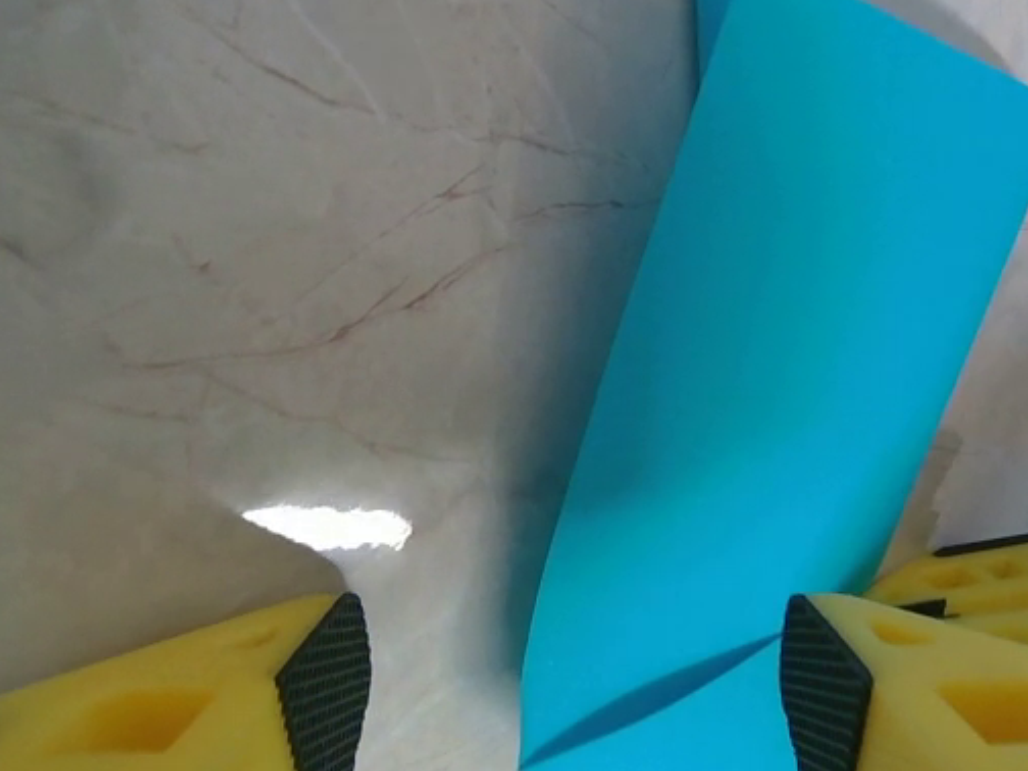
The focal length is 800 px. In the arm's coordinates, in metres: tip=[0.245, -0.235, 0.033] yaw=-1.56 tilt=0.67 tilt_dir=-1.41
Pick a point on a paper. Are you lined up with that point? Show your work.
Paper: at (688, 563)
Spot straight below the gripper: (494, 567)
Error right in the picture: about 0.033 m
Error up in the picture: about -0.013 m
Picture right, in the arm's axes = (cos(yaw), sin(yaw)) = (cos(-1.56), sin(-1.56)) = (0.011, -1.000)
Picture up, in the arm's axes = (-sin(yaw), cos(yaw)) = (1.000, 0.011)
Move = error right * picture right + error up * picture up = 0.033 * (0.011, -1.000) + (-0.013) * (1.000, 0.011) = (-0.013, -0.033) m
Target = tip + move = (0.245, -0.235) + (-0.013, -0.033) = (0.232, -0.268) m
Length of the move = sqrt((-0.013)^2 + (-0.033)^2) = 0.035 m
Lined up (within 0.02 m)? 0.035 >= 0.02, so no
